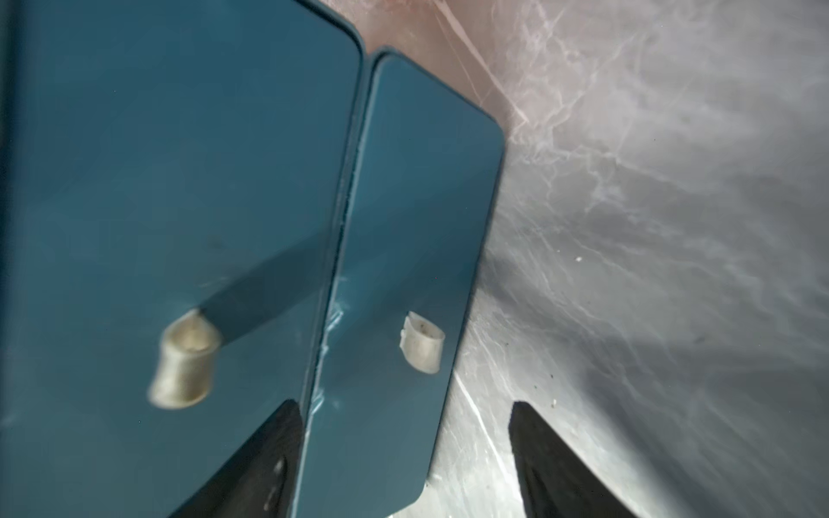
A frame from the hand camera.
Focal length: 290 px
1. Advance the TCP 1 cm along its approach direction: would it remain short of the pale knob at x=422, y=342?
yes
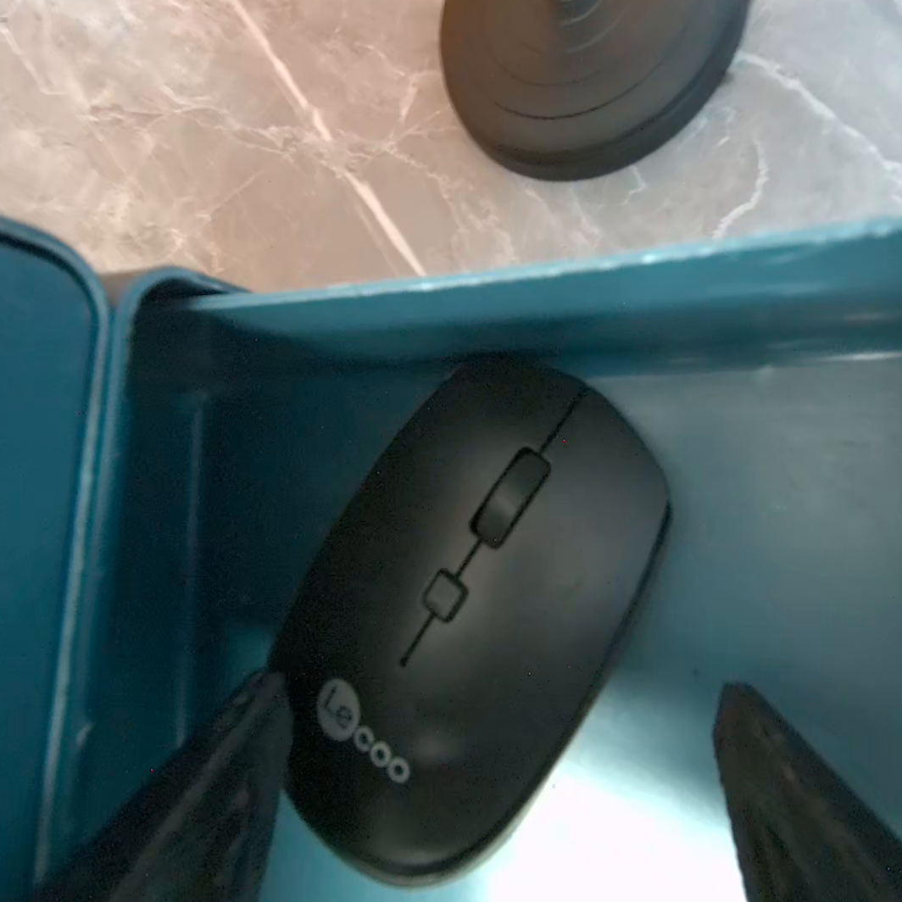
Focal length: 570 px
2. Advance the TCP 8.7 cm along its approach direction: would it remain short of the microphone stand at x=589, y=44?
yes
